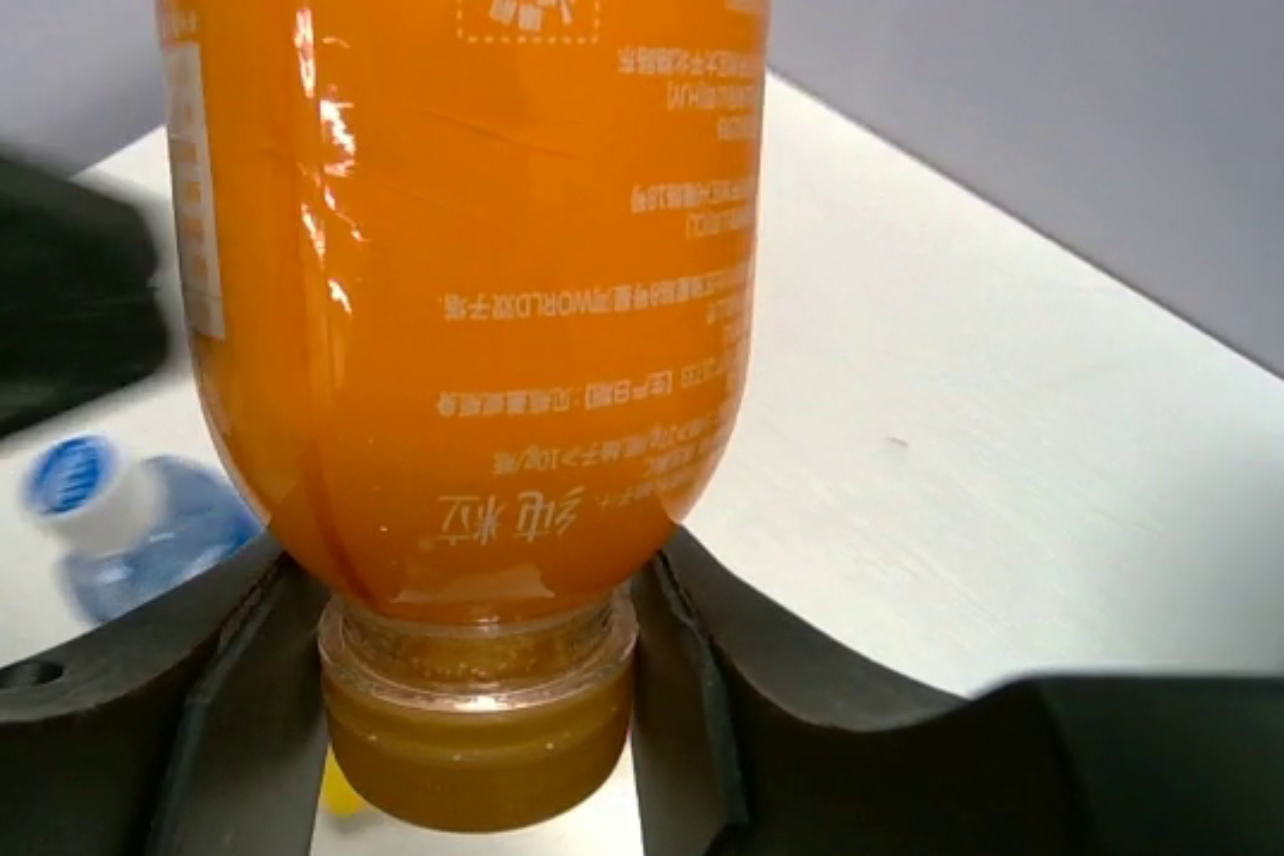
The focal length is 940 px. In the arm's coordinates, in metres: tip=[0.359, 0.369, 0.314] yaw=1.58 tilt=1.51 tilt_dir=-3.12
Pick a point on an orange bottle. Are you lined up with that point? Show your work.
Orange bottle: at (479, 249)
Going straight down, the gripper lands at: (487, 510)
Gap right in the picture: about 0.009 m
Gap up in the picture: about -0.015 m (as if seen from straight overhead; perspective puts the point's pixel above the landing spot)
Picture right, in the arm's axes = (cos(yaw), sin(yaw)) = (cos(1.58), sin(1.58)) = (-0.009, 1.000)
Picture up, in the arm's axes = (-sin(yaw), cos(yaw)) = (-1.000, -0.009)
Move = gap right * picture right + gap up * picture up = 0.009 * (-0.009, 1.000) + (-0.015) * (-1.000, -0.009) = (0.015, 0.009) m
Goal = tip + move = (0.359, 0.369) + (0.015, 0.009) = (0.374, 0.378) m
Distance to move = sqrt(0.015^2 + 0.009^2) = 0.017 m
Lined up (within 0.02 m)? 0.017 < 0.02, so yes
